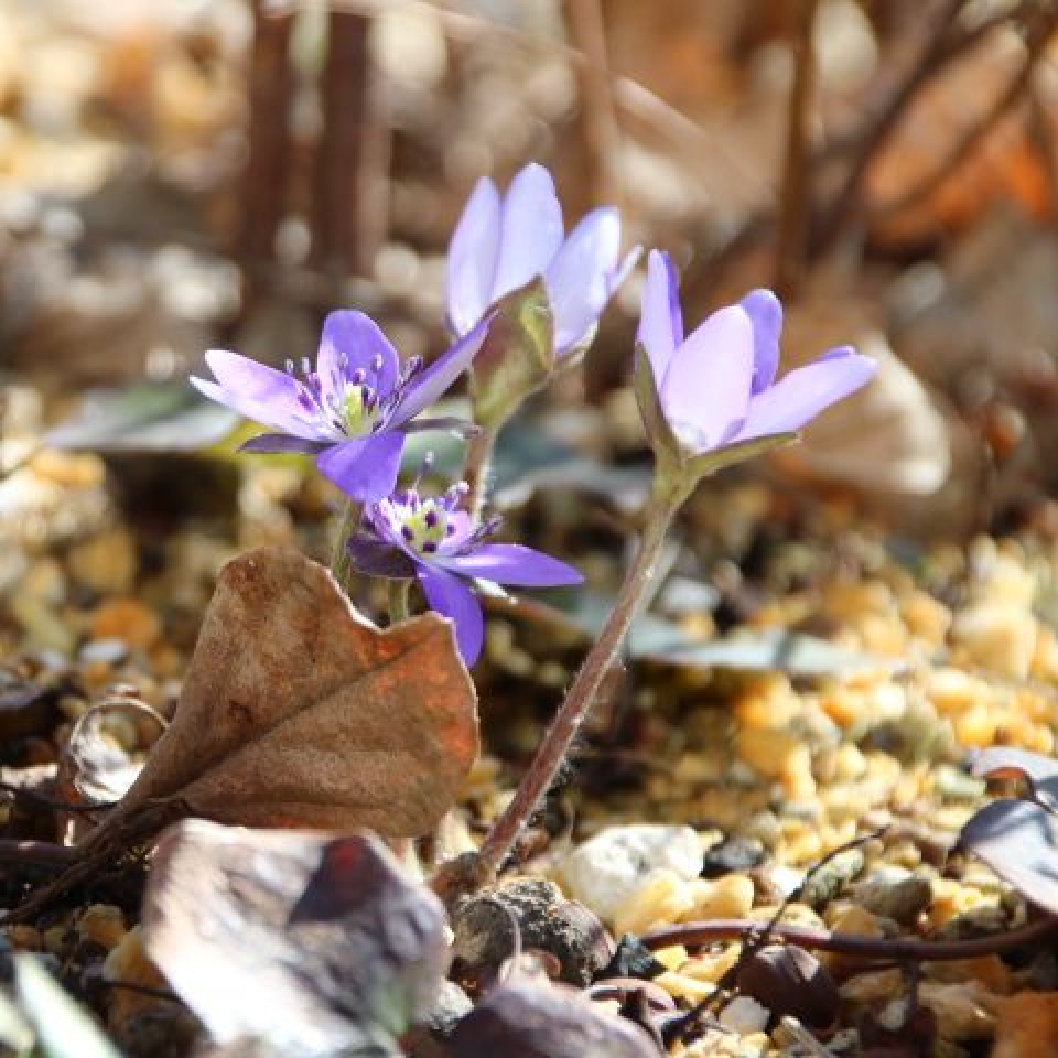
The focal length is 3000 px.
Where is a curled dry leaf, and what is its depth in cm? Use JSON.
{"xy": [314, 710], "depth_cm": 28.2}
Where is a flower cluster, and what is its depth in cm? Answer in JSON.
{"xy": [503, 371], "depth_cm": 29.2}
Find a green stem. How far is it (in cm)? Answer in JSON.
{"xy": [585, 684], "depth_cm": 28.0}
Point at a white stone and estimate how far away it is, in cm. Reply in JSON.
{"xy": [629, 862], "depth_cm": 31.2}
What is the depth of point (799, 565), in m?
0.403
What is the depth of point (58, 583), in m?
0.373
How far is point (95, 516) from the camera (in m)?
0.390
